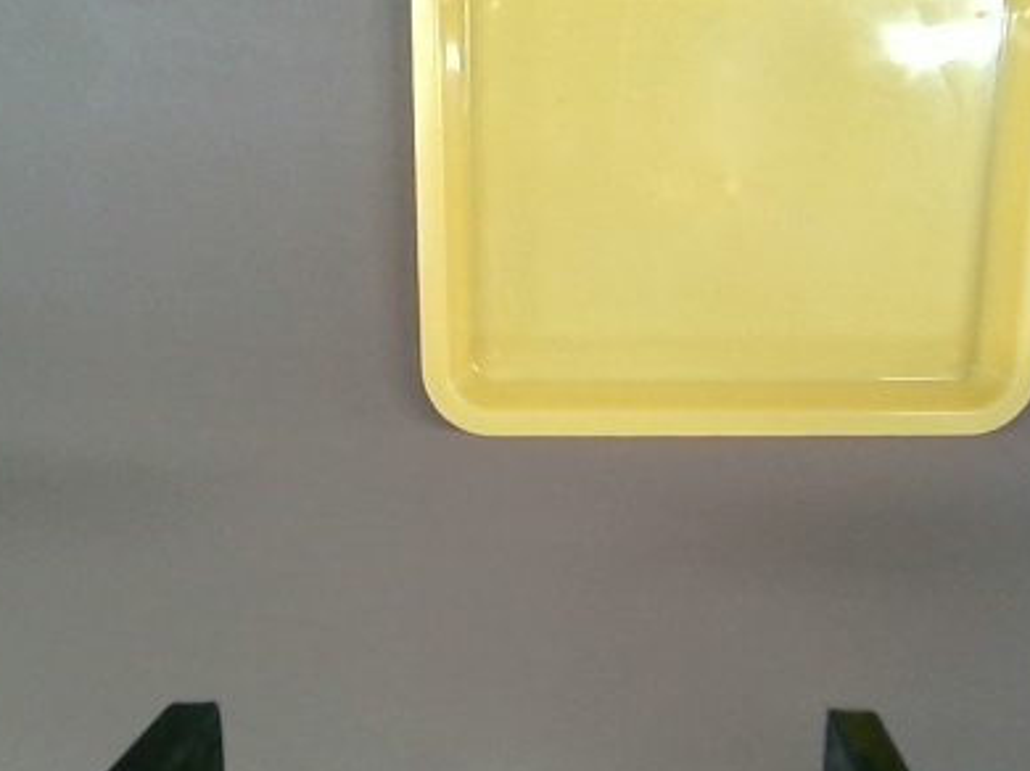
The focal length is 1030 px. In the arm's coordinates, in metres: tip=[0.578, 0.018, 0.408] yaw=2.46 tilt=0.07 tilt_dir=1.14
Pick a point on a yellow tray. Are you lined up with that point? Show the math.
Yellow tray: pixel (738, 157)
Spot straight below the gripper: (560, 334)
Offset right in the picture: about 0.098 m
Offset up in the picture: about 0.095 m
Picture right, in the arm's axes = (cos(yaw), sin(yaw)) = (cos(2.46), sin(2.46)) = (-0.777, 0.630)
Picture up, in the arm's axes = (-sin(yaw), cos(yaw)) = (-0.630, -0.777)
Move = offset right * picture right + offset up * picture up = 0.098 * (-0.777, 0.630) + 0.095 * (-0.630, -0.777) = (-0.136, -0.012) m
Goal = tip + move = (0.578, 0.018) + (-0.136, -0.012) = (0.442, 0.006) m
Distance to move = sqrt((-0.136)^2 + (-0.012)^2) = 0.137 m
Lined up (within 0.02 m)? 0.137 >= 0.02, so no
